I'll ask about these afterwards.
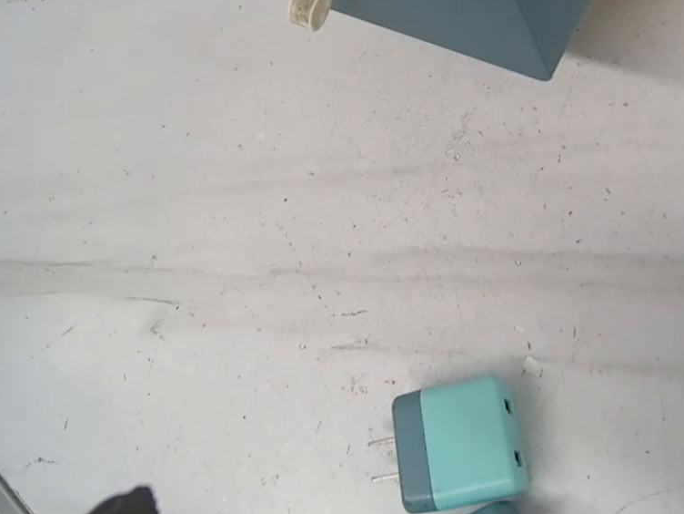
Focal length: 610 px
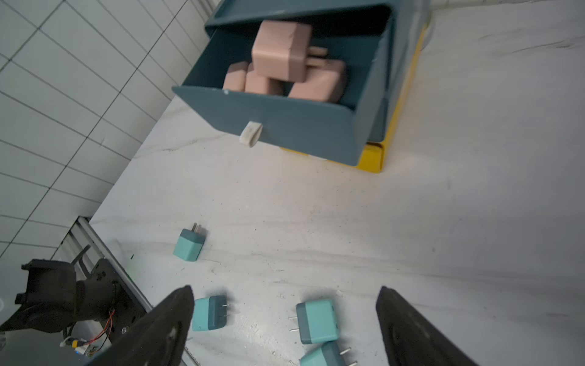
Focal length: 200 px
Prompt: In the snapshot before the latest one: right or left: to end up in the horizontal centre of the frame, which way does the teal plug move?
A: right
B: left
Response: B

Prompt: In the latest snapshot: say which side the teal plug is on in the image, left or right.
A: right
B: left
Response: B

